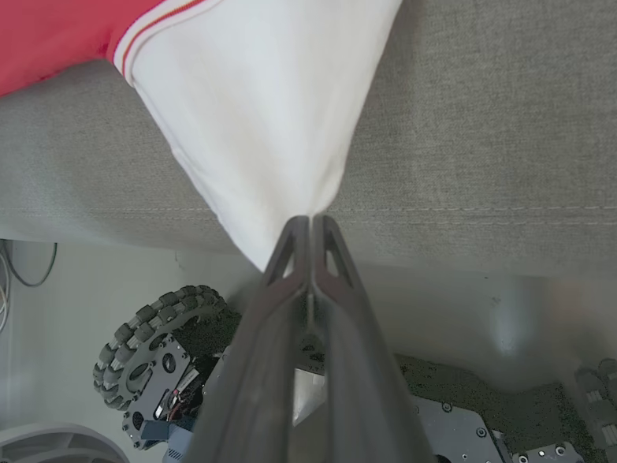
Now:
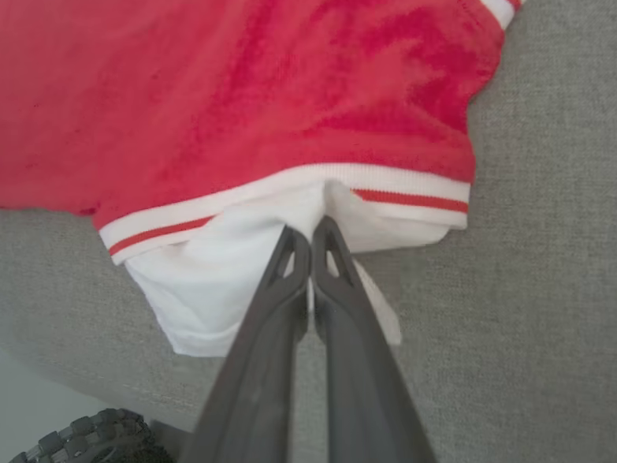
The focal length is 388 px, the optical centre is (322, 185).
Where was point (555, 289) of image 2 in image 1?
[527, 7]
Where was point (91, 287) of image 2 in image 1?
[144, 130]
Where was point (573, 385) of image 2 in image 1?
[549, 90]
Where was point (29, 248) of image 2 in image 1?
[87, 114]
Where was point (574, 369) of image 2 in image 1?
[549, 75]
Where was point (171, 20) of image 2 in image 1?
out of view
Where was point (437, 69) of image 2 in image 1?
out of view
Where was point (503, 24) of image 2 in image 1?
out of view
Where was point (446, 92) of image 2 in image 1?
out of view
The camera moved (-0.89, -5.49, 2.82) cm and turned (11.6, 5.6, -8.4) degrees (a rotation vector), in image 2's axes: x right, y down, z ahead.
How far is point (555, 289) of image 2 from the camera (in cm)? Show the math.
In image 1: (527, 7)
Lens distortion: small
Corrected for the turn = (527, 7) rotated by (-11.6, -5.6, 8.4) degrees = (486, 126)
Shift in y = 126 - 289 = -163 px
Pixels from centre = 126 - 185 = -59 px
Depth = (focal length * move down - pixels from centre * move ahead) / shift = (388 * (-5.49) - (-59) * 2.82) / (-163) = (-2130.12 - (-166.38)) / (-163) = -1963.74 / (-163) = 12.0 cm
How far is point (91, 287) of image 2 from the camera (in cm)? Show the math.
In image 1: (144, 130)
Lens distortion: small
Corrected for the turn = (144, 130) rotated by (-11.6, -5.6, 8.4) degrees = (104, 179)
Shift in y = 179 - 287 = -108 px
Pixels from centre = 179 - 185 = -6 px
Depth = (focal length * move down - pixels from centre * move ahead) / shift = (388 * (-5.49) - (-6) * 2.82) / (-108) = (-2130.12 - (-16.92)) / (-108) = -2113.2 / (-108) = 19.6 cm
